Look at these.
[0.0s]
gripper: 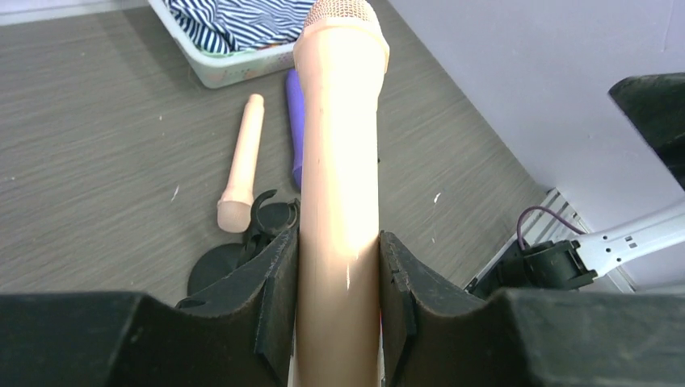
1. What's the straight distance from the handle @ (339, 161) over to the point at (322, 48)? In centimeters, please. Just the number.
5.8
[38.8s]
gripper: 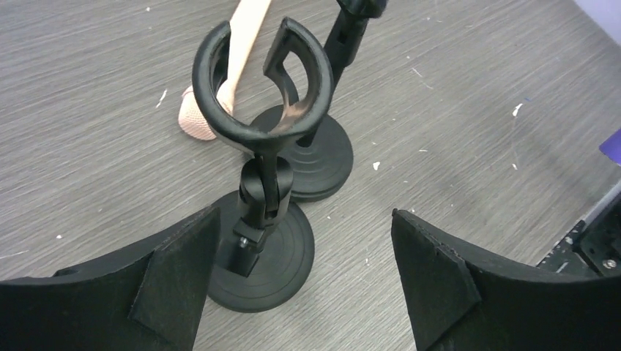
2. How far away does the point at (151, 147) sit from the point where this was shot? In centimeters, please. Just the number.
31.2
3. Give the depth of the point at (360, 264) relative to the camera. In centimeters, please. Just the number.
31.2
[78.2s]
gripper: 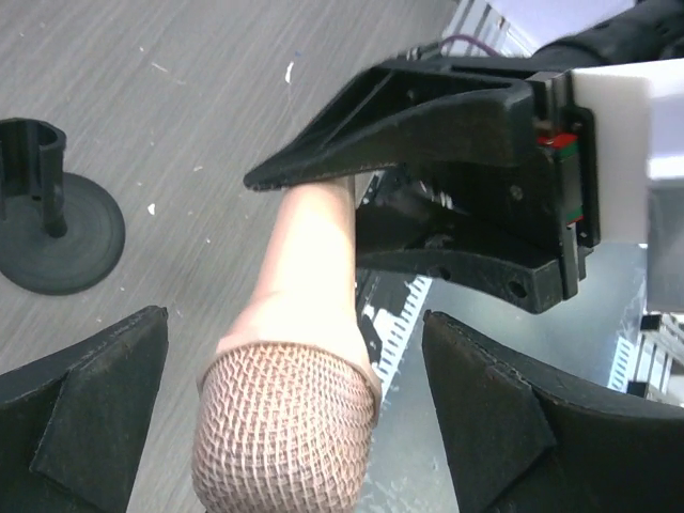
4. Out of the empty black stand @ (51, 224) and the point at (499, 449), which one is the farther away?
empty black stand @ (51, 224)
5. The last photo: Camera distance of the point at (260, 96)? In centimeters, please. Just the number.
51.7
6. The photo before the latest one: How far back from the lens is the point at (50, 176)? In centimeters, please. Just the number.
28.4
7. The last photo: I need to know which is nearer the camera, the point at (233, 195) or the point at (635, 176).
point at (635, 176)
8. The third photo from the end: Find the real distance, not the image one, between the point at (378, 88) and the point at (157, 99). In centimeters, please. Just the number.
47.1
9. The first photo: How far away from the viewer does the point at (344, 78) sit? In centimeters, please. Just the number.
15.5
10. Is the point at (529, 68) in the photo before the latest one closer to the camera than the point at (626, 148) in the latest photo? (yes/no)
no
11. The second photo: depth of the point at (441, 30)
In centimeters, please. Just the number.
45.1
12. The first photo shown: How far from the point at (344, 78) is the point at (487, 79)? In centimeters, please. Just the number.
76.2
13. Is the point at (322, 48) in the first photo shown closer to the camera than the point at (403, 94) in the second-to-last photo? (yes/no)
yes
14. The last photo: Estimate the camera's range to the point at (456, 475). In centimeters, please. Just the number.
11.9
